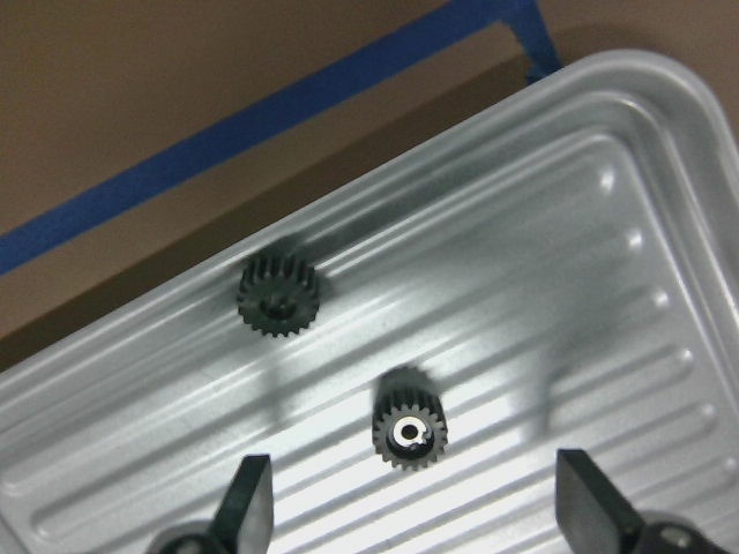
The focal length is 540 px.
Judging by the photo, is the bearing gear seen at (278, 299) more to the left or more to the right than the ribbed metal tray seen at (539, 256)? left
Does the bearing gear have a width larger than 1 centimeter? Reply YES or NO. YES
